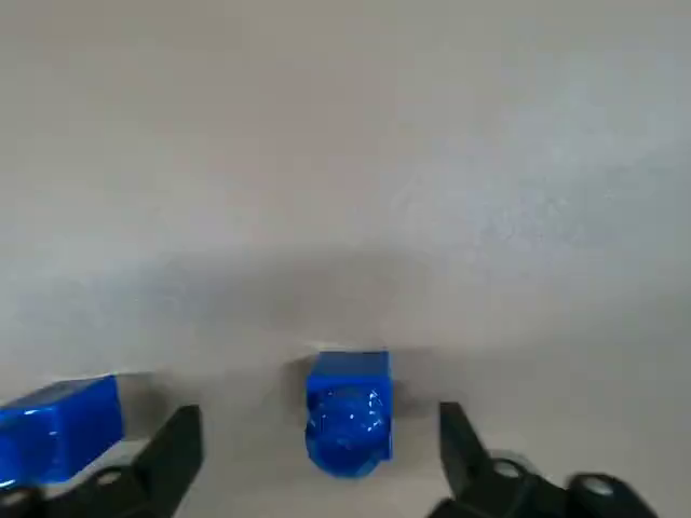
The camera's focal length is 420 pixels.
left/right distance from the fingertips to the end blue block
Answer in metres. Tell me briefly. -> For the end blue block: 0.009 m to the right.
